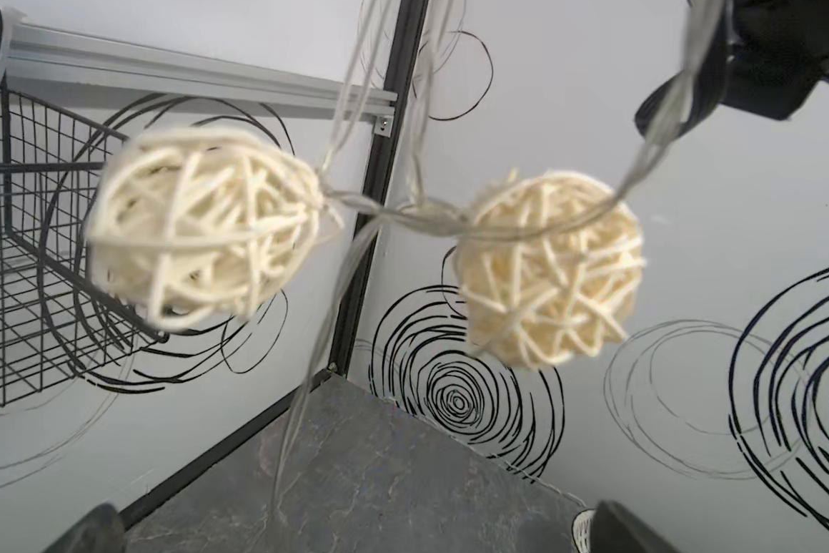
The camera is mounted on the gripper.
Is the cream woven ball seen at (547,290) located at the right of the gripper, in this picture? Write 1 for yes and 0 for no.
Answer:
1
